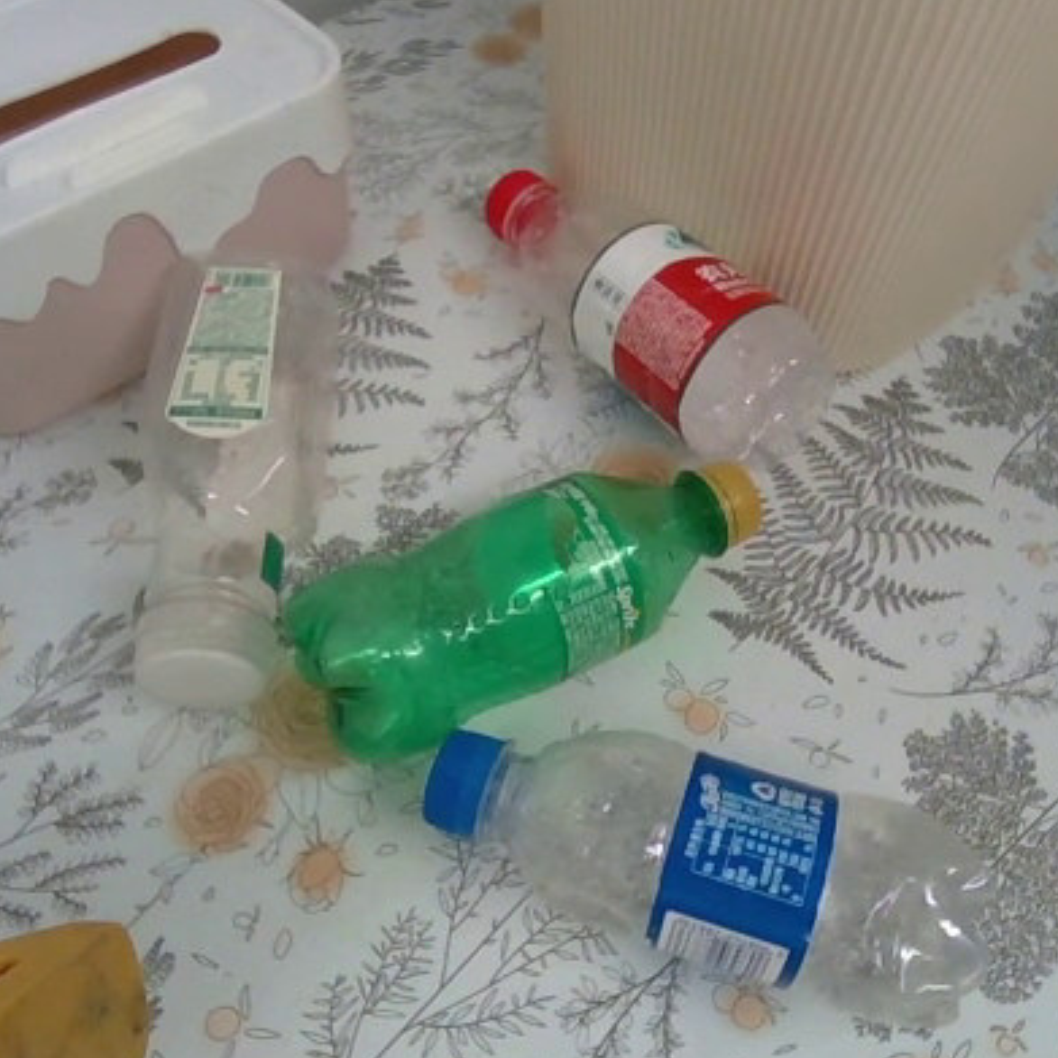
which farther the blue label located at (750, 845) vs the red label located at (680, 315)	red label
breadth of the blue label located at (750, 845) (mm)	41
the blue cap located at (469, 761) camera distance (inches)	12.0
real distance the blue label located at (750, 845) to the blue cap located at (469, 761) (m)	0.083
